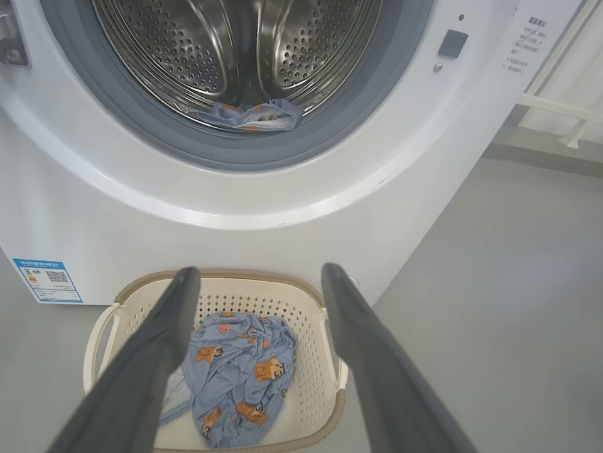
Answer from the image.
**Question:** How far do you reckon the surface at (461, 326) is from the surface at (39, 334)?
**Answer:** It comes to 74.0 centimeters.

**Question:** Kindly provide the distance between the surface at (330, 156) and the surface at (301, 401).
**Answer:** Straight line: 33.5 centimeters.

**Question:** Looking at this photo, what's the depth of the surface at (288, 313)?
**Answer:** 49.2 centimeters.

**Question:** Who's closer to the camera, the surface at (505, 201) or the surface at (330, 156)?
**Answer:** That's the surface at (330, 156).

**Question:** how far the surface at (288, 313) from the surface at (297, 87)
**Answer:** The distance is about 32.7 centimeters.

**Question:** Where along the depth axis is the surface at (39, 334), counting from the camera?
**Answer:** About 43.4 centimeters.

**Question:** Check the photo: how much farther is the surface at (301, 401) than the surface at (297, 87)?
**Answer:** The surface at (301, 401) is farther by 10.6 centimeters.

